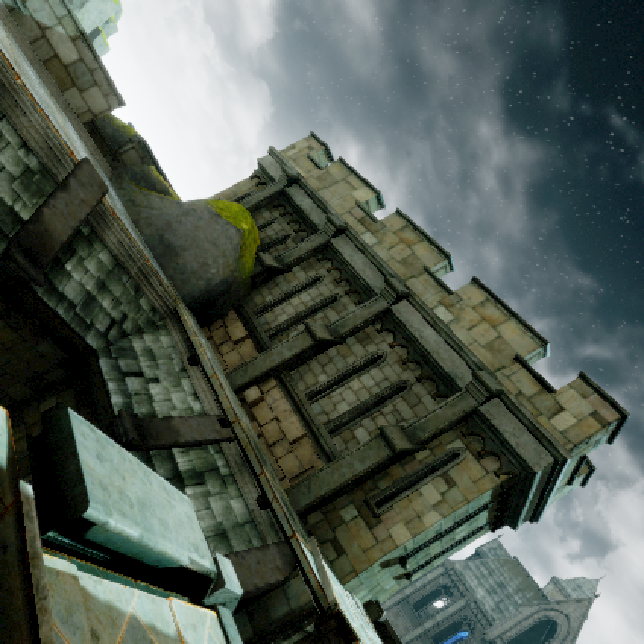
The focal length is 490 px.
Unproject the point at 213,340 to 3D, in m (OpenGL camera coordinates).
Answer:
(-2.88, -0.56, -13.02)

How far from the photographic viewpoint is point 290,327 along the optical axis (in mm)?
13009

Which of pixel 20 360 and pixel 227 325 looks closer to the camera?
pixel 20 360

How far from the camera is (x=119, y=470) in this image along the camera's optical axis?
134 inches

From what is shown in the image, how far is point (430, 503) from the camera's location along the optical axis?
9.30 meters

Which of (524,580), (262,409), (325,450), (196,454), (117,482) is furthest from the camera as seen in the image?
(524,580)

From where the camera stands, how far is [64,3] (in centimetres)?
1064

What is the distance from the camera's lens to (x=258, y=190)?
1727 cm

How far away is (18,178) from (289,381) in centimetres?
655

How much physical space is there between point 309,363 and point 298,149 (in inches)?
357

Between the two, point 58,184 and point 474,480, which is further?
point 474,480

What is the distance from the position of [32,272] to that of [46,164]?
185 cm

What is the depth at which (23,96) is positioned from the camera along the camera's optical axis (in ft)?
26.6

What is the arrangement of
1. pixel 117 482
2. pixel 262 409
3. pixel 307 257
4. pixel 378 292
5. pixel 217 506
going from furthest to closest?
pixel 307 257
pixel 378 292
pixel 262 409
pixel 217 506
pixel 117 482

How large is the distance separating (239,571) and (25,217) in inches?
263

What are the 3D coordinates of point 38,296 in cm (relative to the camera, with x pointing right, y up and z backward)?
(-496, 40, -870)

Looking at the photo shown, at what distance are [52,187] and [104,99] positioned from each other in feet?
14.1

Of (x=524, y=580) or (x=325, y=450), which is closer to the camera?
(x=325, y=450)

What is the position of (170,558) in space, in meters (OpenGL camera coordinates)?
(-1.13, -1.77, -3.45)

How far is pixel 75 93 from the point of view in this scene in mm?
11577

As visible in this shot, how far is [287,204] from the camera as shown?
53.4 feet

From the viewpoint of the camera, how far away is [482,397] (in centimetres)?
1006

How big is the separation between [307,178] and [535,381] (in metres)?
10.1
